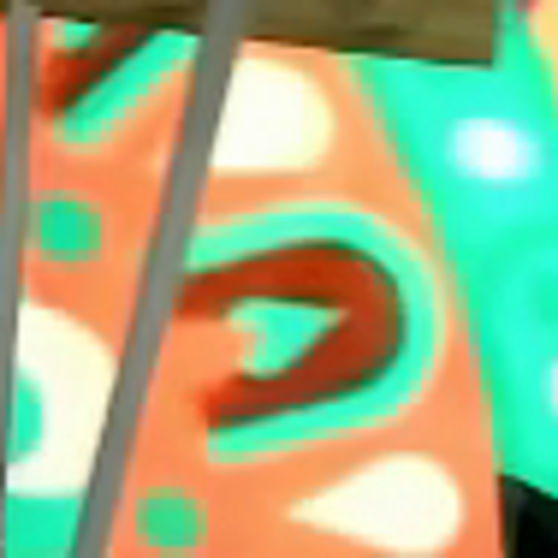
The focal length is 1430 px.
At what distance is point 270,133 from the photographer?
0.271 m

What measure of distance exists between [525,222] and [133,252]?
7.5 cm

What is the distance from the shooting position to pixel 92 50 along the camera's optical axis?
277 mm

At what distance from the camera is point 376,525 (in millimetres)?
280

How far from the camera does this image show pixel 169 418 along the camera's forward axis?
28.5 centimetres

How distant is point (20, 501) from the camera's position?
11.55 inches

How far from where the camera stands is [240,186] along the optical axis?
27.6cm

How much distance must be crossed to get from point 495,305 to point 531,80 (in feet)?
0.137

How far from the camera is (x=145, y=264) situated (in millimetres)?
281

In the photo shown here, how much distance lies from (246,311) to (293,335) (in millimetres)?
10

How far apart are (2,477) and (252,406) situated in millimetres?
56

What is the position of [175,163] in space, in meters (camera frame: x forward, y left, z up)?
(0.277, 0.020, 0.022)

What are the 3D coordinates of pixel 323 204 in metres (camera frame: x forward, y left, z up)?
(0.273, -0.008, 0.014)

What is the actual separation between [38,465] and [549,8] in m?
0.134

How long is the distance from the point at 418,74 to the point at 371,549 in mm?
92

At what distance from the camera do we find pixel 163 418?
285 mm

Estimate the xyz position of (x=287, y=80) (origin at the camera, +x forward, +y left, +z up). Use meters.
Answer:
(0.271, -0.002, 0.037)

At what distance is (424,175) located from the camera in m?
0.269
